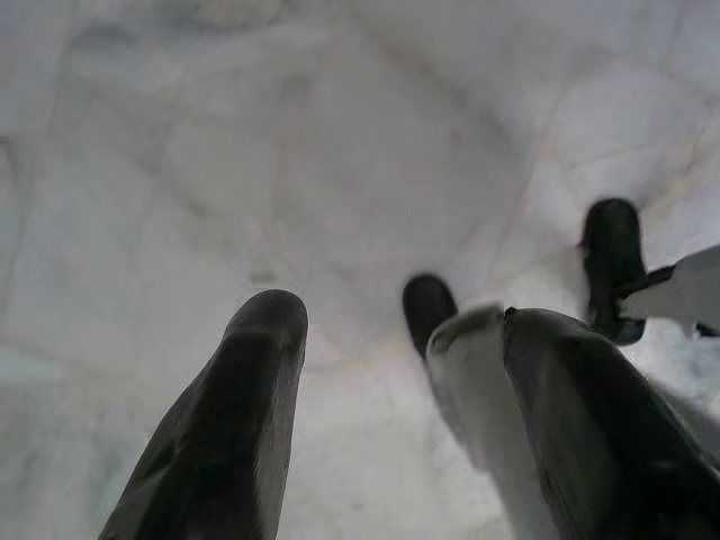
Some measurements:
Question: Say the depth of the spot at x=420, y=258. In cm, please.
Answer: 61.6 cm

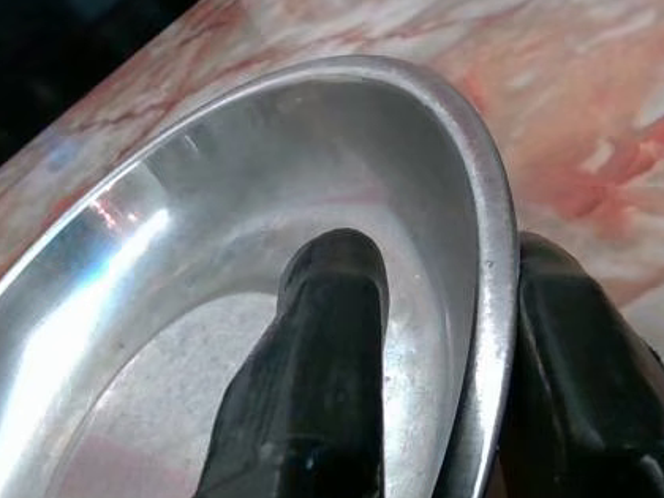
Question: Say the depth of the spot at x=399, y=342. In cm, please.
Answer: 13.5 cm

